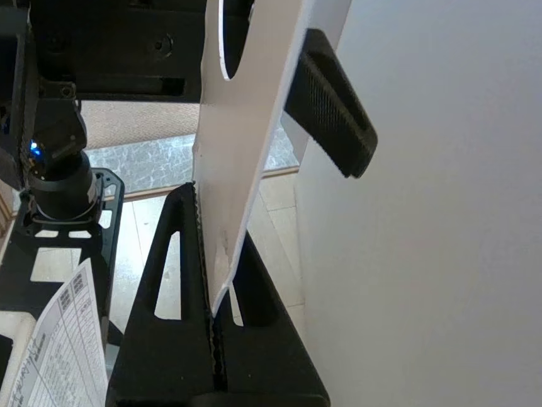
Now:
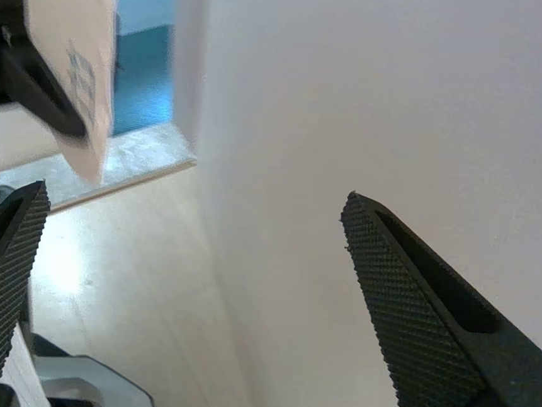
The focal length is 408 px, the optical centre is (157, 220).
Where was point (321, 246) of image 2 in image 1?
[458, 307]
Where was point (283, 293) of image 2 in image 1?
[386, 343]
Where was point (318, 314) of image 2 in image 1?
[433, 383]
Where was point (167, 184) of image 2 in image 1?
[264, 188]
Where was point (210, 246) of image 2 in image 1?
[299, 263]
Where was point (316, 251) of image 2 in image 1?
[447, 310]
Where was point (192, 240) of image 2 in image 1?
[281, 253]
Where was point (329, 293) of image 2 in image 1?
[456, 365]
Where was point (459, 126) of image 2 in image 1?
out of view
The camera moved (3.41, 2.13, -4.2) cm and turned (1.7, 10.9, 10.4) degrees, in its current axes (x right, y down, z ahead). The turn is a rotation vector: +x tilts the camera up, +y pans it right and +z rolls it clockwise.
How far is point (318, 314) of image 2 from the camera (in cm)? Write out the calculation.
Match in image 1: (433, 383)
Lens distortion: too large to triangulate
Estimated depth: about 54.9 cm
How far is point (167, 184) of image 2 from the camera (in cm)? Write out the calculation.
Match in image 1: (264, 188)
Lens distortion: small
Corrected for the turn = (264, 188) rotated by (-1.7, -10.9, -10.4) degrees = (178, 190)
Parallax in x = 178 - 167 = 11 px
Pixels from centre = 178 - 157 = 21 px
Depth = (focal length * move right - pixels from centre * move ahead) / parallax = (408 * 3.41 - 21 * (-4.2)) / 11 = (1391.28 - (-88.2)) / 11 = 1479.48 / 11 = 134.5 cm
